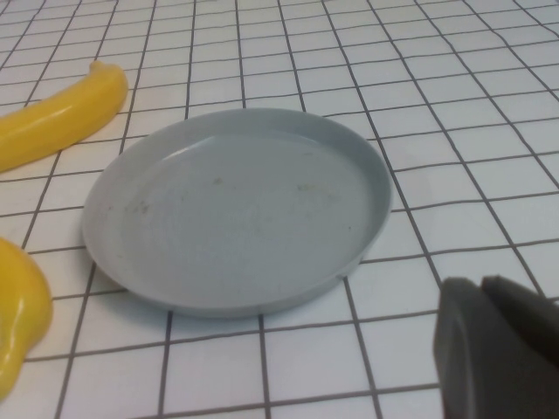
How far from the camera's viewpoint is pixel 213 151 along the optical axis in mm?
382

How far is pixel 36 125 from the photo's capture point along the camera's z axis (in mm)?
377

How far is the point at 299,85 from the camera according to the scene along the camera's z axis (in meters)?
0.449

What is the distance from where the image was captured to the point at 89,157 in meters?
0.391

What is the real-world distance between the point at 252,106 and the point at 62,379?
0.256 meters

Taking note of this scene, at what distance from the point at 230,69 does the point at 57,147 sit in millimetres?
170

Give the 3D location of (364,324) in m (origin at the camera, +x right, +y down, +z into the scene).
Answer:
(0.047, 0.055, 0.264)

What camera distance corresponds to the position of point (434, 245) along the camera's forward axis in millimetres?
301

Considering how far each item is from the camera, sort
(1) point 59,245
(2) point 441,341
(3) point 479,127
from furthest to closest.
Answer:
(3) point 479,127 → (1) point 59,245 → (2) point 441,341

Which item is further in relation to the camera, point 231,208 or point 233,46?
point 233,46

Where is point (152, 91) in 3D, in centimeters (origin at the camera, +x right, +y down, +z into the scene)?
(-10.4, -10.9, 45.9)

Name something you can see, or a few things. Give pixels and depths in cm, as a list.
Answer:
- grey plate [237,204]: 33.6 cm
- bananas [17,314]: 25.6 cm

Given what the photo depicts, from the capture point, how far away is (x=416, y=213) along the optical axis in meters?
0.323

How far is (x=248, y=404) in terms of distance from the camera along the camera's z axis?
237 millimetres

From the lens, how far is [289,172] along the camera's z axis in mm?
356

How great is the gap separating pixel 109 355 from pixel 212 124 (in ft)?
0.620

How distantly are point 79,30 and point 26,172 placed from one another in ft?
0.839
